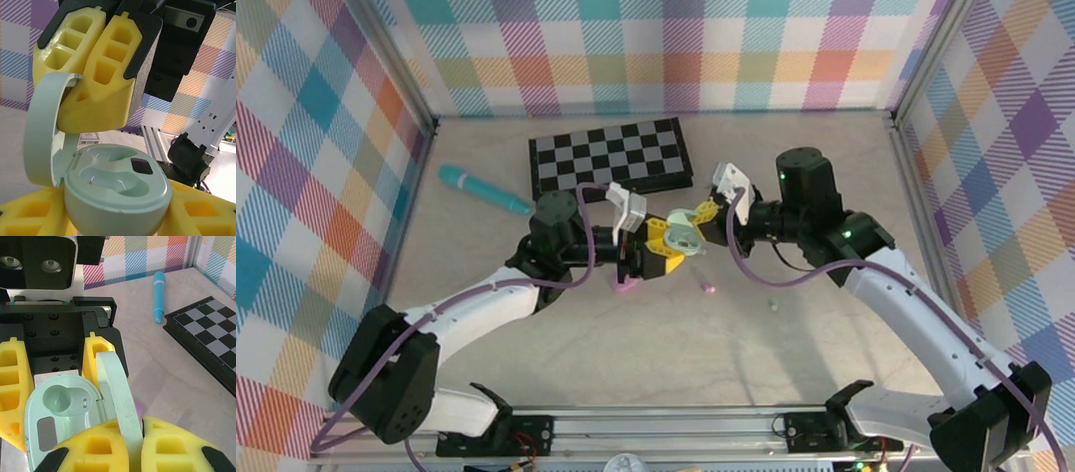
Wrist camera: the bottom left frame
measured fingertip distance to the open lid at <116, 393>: 0.03m
